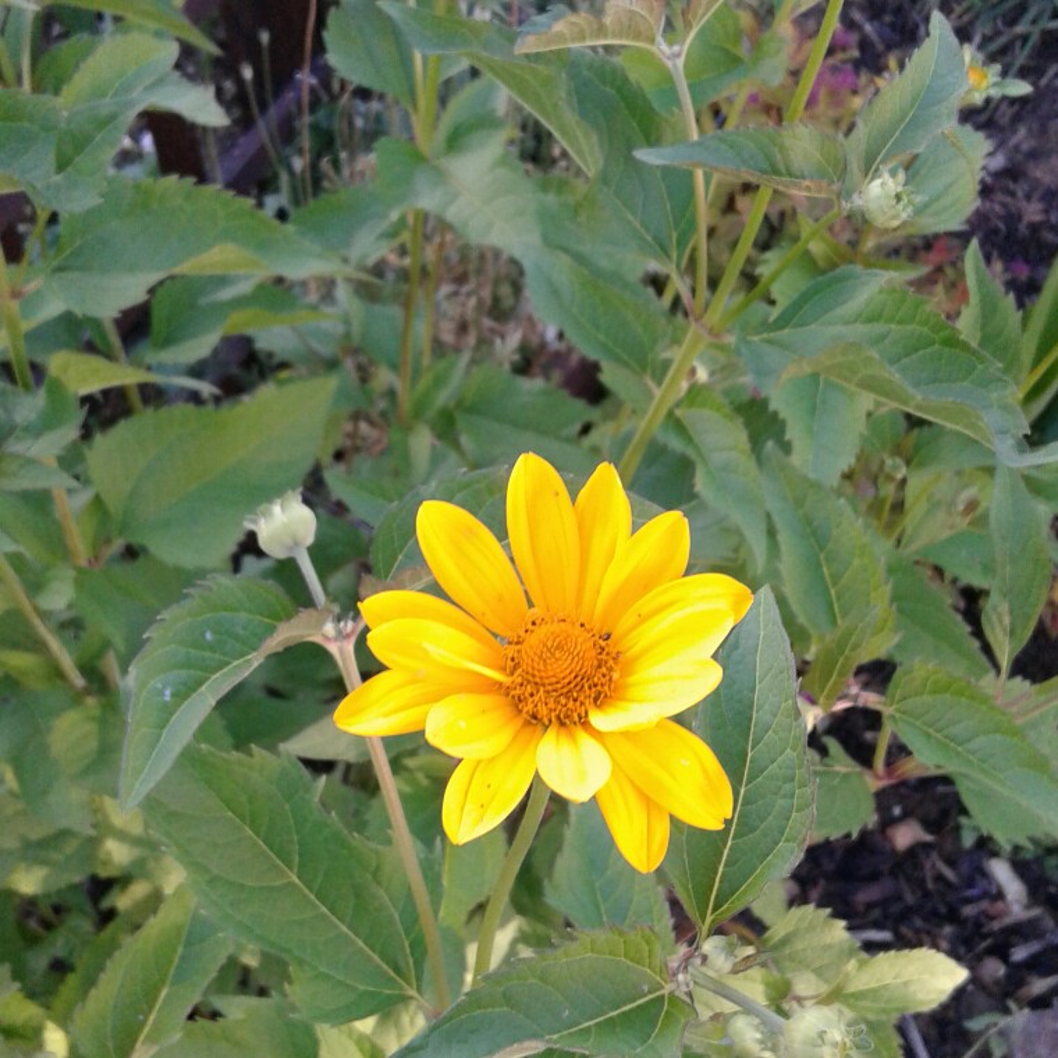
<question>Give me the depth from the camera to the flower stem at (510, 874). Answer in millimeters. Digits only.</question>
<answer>256</answer>
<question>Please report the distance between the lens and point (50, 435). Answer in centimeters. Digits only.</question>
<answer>32.5</answer>
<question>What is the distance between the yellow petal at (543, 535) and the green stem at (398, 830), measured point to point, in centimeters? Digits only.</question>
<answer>6.1</answer>
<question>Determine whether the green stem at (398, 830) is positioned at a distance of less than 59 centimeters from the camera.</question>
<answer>yes</answer>
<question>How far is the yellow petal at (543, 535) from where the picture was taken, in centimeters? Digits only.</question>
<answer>26.0</answer>
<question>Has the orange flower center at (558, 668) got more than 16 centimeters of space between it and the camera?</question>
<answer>yes</answer>
